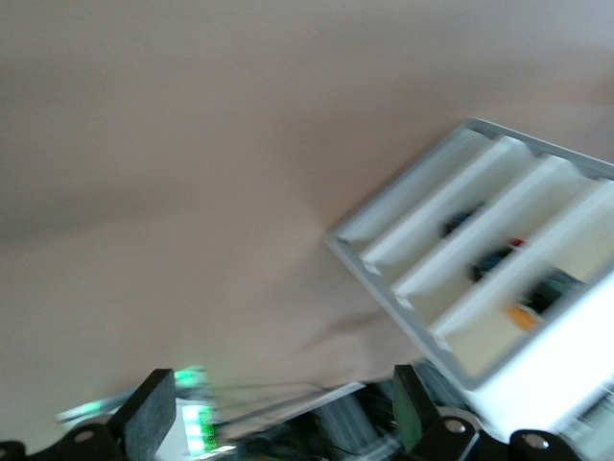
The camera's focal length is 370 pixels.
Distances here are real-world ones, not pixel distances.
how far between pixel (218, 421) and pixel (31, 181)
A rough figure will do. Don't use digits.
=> twenty-one inches
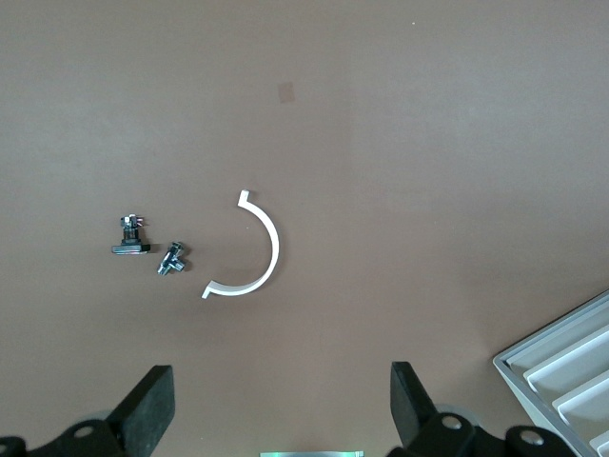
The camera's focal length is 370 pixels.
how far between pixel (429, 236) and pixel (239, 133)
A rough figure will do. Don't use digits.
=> fourteen inches
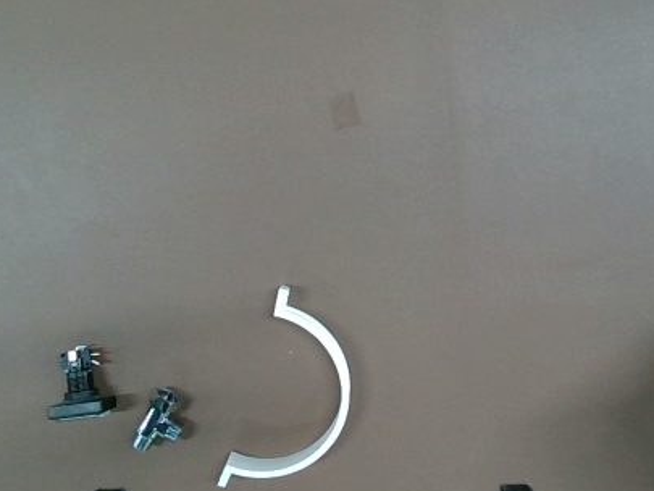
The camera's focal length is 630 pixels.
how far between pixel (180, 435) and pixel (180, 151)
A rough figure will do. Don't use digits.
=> ten inches
